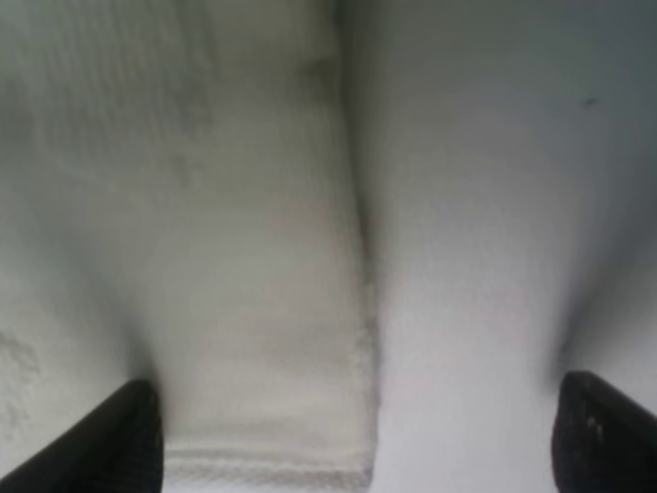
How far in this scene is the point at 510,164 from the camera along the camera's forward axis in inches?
4.08

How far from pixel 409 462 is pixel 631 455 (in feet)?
0.202

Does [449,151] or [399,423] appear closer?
[449,151]

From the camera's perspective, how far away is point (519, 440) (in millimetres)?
133

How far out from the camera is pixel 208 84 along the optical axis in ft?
0.322

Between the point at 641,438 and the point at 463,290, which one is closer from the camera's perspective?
the point at 641,438

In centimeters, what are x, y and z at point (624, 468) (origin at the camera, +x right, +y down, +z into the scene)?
(4.1, 3.1, 8.6)

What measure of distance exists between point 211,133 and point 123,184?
0.061 ft

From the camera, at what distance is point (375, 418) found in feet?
0.434

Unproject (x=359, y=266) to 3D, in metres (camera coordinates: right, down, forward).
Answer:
(0.006, 0.004, 0.114)

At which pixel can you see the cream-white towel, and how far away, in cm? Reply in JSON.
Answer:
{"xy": [245, 307], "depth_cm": 11.9}

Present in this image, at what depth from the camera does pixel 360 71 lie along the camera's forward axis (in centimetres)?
9.7

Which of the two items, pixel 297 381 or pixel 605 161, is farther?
pixel 297 381

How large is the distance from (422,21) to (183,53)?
1.44 inches

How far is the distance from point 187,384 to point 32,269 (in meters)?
0.038

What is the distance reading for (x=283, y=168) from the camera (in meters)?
0.105

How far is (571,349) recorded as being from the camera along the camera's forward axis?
0.395 ft

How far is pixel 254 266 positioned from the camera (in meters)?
0.114
